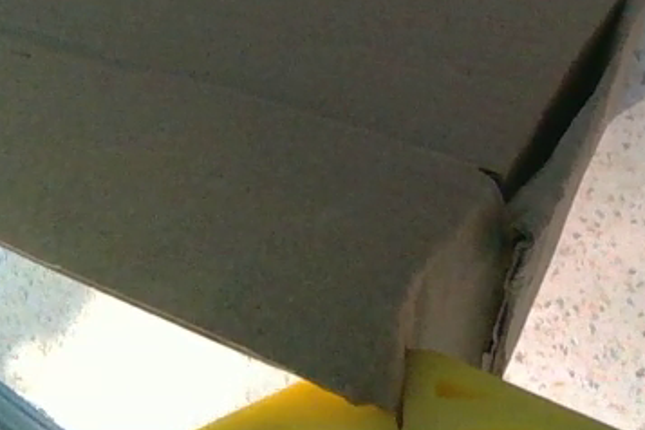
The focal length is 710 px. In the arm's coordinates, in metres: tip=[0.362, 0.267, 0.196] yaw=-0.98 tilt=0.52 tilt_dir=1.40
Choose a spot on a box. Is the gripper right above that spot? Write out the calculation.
Box: at (174, 103)
Spot straight below the gripper: (462, 321)
Error right in the image ≈ -0.052 m
Error up in the image ≈ 0.036 m
Image right, in the arm's axes = (cos(yaw), sin(yaw)) = (cos(-0.98), sin(-0.98)) = (0.557, -0.830)
Image up, in the arm's axes = (-sin(yaw), cos(yaw)) = (0.830, 0.557)
Move = error right · image right + error up · image up = -0.052 · (0.557, -0.830) + 0.036 · (0.830, 0.557) = (0.001, 0.063) m
Goal = tip + move = (0.362, 0.267) + (0.001, 0.063) = (0.363, 0.330) m
Length of the move = √(0.001² + 0.063²) = 0.063 m
Lined up (within 0.02 m)? 0.063 ≥ 0.02, so no
